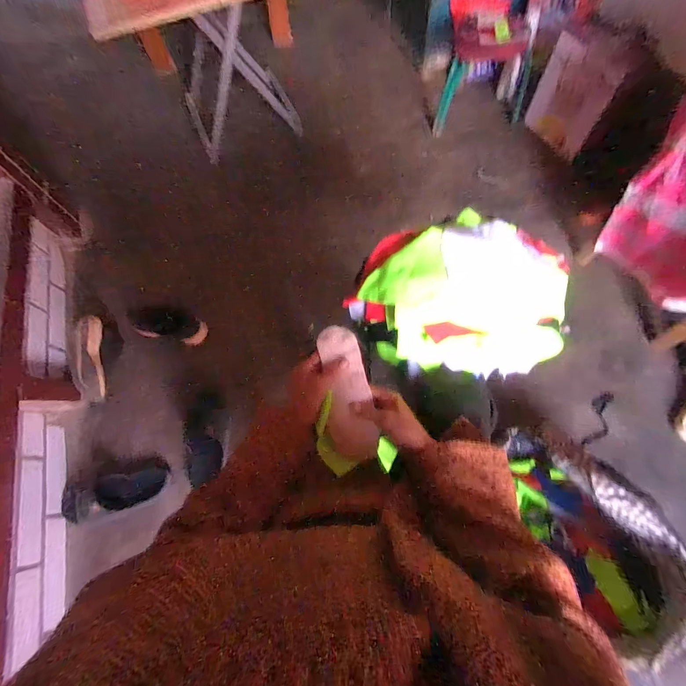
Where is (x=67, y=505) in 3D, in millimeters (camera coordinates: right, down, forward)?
(-719, 424, 876)

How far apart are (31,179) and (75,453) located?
842 millimetres

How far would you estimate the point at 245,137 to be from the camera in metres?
1.327

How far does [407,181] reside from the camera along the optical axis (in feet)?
4.803

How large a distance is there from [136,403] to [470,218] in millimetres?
1008

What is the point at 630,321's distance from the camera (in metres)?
0.990

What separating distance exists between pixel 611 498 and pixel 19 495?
127.6cm

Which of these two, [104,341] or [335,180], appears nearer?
[104,341]

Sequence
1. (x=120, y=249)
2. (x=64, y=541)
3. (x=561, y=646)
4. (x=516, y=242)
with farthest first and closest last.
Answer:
(x=120, y=249), (x=64, y=541), (x=516, y=242), (x=561, y=646)

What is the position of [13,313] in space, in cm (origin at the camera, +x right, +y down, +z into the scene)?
(-87.3, -7.7, 89.0)

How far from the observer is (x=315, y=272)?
1.507m

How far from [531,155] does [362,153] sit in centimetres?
67.6

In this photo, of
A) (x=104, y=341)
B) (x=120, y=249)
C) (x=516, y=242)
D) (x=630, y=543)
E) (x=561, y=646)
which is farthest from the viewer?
(x=120, y=249)

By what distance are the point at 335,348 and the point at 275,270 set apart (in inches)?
40.80

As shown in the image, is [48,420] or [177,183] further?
[177,183]

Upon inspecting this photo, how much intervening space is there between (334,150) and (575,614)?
1.666m

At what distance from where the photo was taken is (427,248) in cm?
53.7

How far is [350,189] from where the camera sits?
1.480 meters

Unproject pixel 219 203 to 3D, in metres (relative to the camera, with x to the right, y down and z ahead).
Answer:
(-0.510, -0.577, 1.388)

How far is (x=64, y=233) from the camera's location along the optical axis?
108.1cm

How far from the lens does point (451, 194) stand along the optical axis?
4.524 feet

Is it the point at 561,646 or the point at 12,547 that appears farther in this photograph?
the point at 12,547

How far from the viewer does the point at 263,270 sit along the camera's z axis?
1.417 m
